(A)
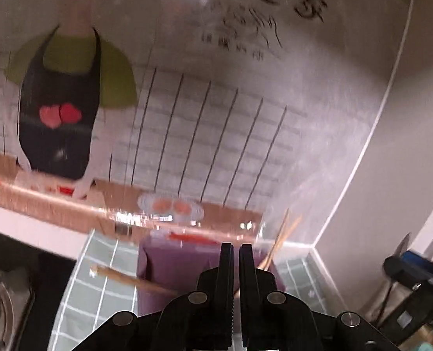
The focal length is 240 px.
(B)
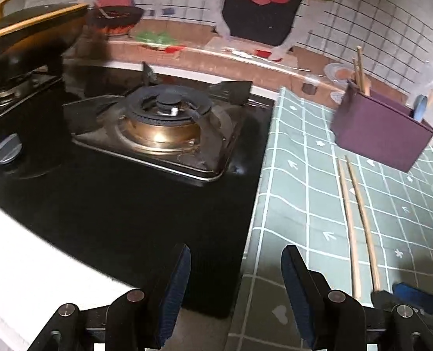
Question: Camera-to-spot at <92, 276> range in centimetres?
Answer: 15.6cm.

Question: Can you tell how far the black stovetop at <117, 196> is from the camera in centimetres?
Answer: 21.8cm.

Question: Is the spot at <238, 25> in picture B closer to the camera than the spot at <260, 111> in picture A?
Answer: Nope.

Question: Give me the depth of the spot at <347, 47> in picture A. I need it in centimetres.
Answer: 31.3cm.

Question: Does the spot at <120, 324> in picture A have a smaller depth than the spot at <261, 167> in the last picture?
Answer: Yep.

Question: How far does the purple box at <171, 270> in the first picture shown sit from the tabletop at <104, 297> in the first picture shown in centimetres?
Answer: 11.8cm.

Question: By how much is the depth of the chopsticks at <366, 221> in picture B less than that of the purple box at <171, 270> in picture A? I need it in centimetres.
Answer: 7.2cm.

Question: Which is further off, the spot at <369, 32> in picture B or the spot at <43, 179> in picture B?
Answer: The spot at <369, 32> in picture B.

